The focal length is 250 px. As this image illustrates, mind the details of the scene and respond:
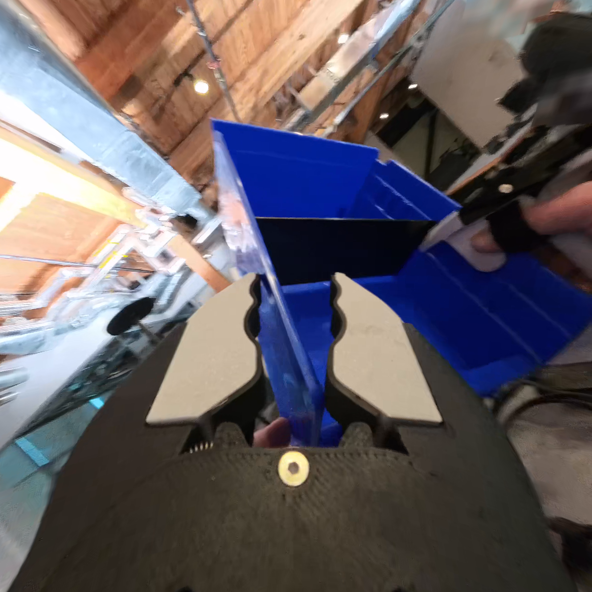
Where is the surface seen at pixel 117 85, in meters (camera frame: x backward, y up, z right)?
(-1.829, 1.549, -1.318)

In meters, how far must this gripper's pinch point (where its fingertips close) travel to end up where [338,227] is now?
0.089

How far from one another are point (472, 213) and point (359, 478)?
226 millimetres

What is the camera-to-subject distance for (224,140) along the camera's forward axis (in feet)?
0.806

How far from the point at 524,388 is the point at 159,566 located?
426 mm

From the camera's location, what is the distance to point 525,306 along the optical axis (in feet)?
0.646

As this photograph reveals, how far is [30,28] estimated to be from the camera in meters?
1.013

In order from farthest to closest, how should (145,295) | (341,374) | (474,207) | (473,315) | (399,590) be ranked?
(145,295) > (473,315) > (474,207) > (341,374) > (399,590)

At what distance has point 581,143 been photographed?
0.523ft

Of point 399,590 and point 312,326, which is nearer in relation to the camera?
point 399,590

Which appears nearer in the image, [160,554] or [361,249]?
[160,554]

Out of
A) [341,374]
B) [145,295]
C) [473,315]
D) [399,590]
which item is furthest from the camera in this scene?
[145,295]

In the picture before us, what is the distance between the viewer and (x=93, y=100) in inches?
52.19

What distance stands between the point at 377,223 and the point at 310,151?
0.439 feet

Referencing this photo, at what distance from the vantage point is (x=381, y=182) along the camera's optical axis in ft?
1.035

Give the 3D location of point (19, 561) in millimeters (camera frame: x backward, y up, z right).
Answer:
(-3195, -3421, -3559)

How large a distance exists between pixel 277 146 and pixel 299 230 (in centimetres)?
13.3

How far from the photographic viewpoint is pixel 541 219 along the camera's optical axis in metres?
0.173

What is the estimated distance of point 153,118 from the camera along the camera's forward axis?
258.5 centimetres

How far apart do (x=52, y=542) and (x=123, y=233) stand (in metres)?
3.559

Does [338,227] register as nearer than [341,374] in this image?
No

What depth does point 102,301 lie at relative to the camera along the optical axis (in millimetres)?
2904

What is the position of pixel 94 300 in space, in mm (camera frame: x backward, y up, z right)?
(-2864, -52, -2323)

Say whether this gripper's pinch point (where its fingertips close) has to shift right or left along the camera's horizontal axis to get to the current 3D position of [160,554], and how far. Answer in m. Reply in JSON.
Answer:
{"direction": "left", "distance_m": 0.021}

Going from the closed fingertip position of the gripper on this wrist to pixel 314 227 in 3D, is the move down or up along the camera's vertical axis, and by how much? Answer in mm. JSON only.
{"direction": "up", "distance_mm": 45}

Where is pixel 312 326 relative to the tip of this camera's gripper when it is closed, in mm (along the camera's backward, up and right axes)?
(-77, -38, 15)

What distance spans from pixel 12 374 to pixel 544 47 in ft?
15.305
